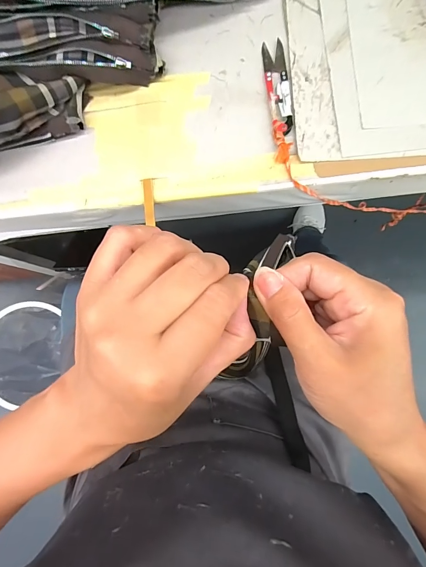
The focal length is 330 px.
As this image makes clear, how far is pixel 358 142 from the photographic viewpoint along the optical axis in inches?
12.75

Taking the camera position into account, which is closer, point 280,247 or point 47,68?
point 47,68

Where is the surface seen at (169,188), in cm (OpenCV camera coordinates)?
(-4.5, -9.6, 33.2)

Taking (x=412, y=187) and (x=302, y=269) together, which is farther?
(x=412, y=187)

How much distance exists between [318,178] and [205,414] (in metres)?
0.306

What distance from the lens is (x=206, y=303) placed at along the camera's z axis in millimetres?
142

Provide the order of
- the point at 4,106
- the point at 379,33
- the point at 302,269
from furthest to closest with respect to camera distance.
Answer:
the point at 379,33 > the point at 4,106 > the point at 302,269

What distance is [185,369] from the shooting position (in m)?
0.133

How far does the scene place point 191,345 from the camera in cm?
13.5

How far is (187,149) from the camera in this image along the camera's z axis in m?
0.336

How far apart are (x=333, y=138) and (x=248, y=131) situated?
0.279 ft

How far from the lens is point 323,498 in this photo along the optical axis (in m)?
0.247

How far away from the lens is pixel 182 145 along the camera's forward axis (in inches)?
13.24

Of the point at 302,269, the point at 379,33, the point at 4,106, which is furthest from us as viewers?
the point at 379,33

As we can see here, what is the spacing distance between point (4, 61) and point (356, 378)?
402 millimetres

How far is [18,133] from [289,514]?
40.3 centimetres

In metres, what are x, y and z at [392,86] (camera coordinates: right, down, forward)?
(0.181, -0.199, 0.328)

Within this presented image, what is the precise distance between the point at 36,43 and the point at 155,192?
174 mm

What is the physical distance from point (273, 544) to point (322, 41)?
44.0cm

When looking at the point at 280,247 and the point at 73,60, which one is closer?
the point at 73,60

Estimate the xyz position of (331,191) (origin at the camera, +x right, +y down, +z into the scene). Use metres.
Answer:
(0.124, -0.097, 0.342)

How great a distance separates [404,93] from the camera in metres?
0.327

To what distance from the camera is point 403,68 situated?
331mm
